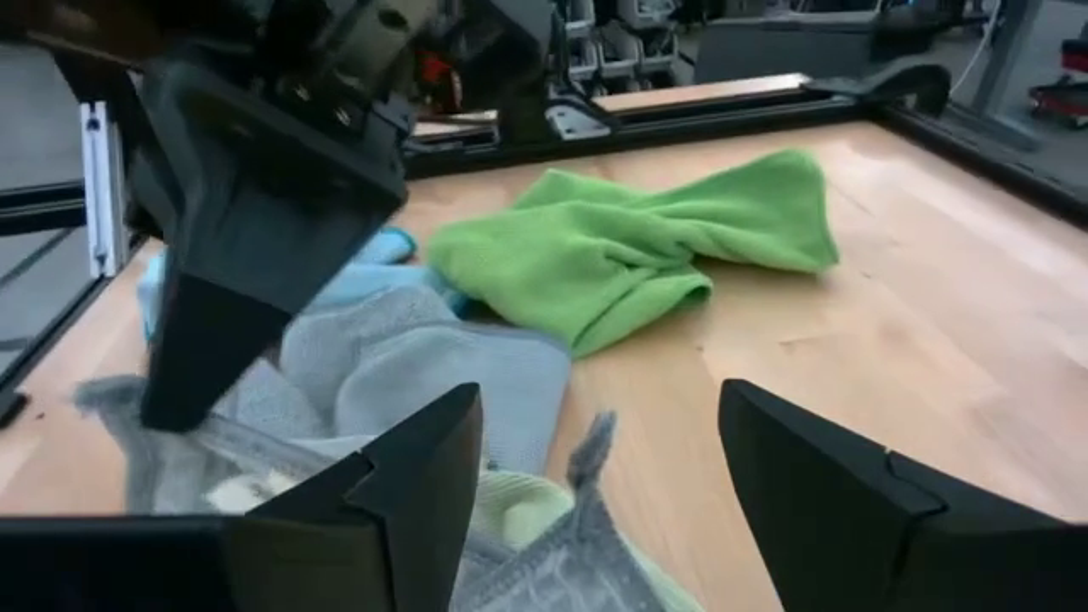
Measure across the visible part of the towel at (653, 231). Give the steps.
Physical span ~ 23.4 cm
Opposite edges: (471, 297), (820, 172)
Apparent span = sqrt((820 - 471)**2 + (297 - 172)**2) = 371 px
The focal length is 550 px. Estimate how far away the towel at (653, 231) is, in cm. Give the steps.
Distance from the camera = focal length * physical span / apparent span = 550 * 23.4 / 371 = 34.7 cm
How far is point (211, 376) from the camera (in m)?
0.13
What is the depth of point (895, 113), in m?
0.55
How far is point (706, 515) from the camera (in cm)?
23.9
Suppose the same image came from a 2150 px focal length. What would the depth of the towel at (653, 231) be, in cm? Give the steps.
Distance from the camera = focal length * physical span / apparent span = 2150 * 23.4 / 371 = 135.6 cm
